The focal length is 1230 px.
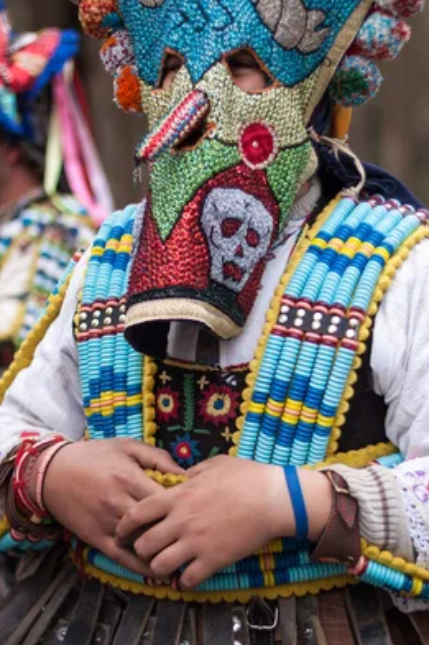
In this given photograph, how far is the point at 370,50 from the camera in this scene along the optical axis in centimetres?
219

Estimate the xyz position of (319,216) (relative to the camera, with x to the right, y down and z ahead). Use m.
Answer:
(0.19, -0.19, 2.23)

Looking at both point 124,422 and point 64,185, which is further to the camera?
point 64,185

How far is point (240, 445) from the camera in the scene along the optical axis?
2.08 m

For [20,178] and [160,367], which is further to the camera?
[20,178]

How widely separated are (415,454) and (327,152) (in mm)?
586

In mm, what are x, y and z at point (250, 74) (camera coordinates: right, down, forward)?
(62, -426, 2103)

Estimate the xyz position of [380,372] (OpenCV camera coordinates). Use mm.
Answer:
(281, 85, 2067)

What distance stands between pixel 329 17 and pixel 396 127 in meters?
20.3

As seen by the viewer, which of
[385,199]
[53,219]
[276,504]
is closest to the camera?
[276,504]

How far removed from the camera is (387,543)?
1.94 m

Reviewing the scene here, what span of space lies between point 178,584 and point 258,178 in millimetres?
690

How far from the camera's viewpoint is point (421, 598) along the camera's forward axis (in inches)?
78.2

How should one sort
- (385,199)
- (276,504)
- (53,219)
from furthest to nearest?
(53,219)
(385,199)
(276,504)

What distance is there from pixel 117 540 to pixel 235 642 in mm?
264

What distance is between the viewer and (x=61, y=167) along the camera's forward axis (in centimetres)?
483

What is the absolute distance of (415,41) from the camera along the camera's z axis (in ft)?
66.1

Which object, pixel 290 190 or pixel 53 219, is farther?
pixel 53 219

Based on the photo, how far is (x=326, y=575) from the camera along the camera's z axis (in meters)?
2.08

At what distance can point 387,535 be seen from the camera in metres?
1.94

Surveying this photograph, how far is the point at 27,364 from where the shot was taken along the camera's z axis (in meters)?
2.44

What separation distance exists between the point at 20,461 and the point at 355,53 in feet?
3.10

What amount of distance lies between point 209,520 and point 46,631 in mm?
479
